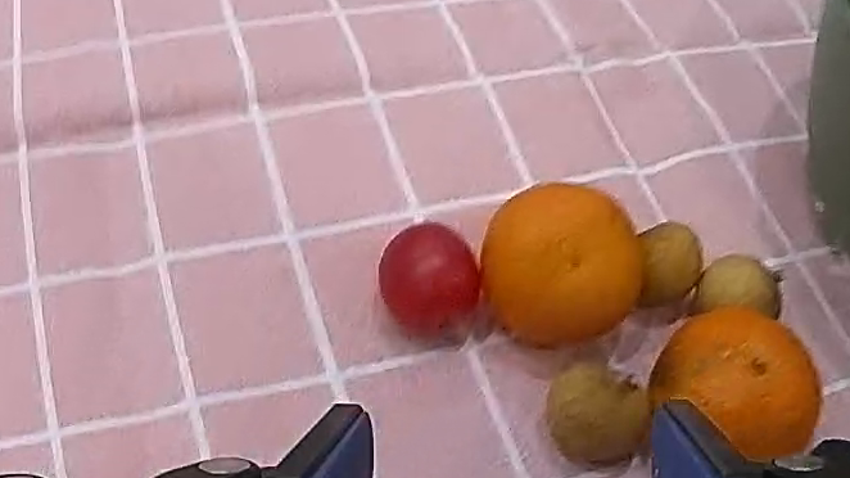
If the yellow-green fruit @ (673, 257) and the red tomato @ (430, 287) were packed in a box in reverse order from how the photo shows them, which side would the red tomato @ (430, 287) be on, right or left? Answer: right
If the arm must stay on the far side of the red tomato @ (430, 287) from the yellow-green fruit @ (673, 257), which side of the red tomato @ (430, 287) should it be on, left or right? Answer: left
